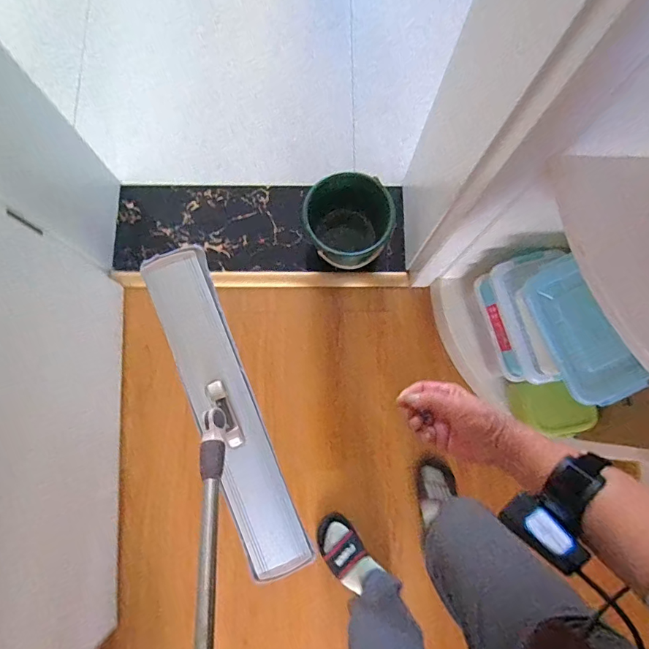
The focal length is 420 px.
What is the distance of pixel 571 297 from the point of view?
28.67 inches

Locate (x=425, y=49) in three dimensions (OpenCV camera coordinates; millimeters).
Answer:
(293, -796, 1225)

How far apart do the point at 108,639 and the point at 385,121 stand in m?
1.464

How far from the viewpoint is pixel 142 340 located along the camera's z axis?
3.549 feet

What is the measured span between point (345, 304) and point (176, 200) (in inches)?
21.90

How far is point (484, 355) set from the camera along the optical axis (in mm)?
1015

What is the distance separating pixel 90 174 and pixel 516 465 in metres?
1.066

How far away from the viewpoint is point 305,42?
4.141ft

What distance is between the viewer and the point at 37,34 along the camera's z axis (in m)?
1.169

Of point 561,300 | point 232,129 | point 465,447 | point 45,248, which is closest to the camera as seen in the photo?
point 465,447

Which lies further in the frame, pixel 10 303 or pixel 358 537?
pixel 358 537

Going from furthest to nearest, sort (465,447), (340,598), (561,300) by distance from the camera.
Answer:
1. (340,598)
2. (561,300)
3. (465,447)

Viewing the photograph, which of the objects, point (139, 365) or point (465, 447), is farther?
point (139, 365)

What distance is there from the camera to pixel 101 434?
0.974 meters

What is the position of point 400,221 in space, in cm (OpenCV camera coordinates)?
(21.2, -28.7, 117.6)

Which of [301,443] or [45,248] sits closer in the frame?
[45,248]

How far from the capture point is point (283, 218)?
115.7 cm

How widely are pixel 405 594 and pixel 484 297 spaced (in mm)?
698

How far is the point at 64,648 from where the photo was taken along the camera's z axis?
2.765 ft

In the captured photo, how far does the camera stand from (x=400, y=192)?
118.5cm

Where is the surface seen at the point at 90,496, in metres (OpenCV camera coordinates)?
(-0.512, 0.377, 0.929)

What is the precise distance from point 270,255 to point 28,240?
1.773 feet

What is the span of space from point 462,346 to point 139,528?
894mm
